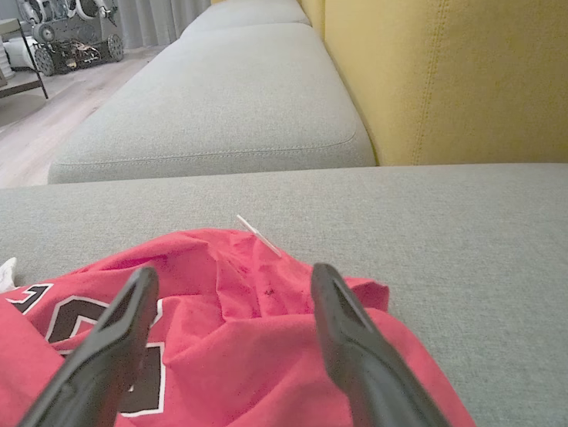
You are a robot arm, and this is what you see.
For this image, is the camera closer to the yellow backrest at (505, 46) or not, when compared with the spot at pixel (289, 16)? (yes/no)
Yes
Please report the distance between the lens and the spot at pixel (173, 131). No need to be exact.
622 millimetres
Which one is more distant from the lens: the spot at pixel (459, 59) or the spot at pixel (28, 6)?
The spot at pixel (28, 6)
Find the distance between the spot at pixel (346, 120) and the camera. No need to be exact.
659 millimetres
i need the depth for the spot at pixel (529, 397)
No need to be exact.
203 millimetres
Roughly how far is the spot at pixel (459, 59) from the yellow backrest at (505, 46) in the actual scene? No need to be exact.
46 millimetres
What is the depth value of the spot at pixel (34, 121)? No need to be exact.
1882 millimetres
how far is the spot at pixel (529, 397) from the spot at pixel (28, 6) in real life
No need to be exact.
3897 millimetres
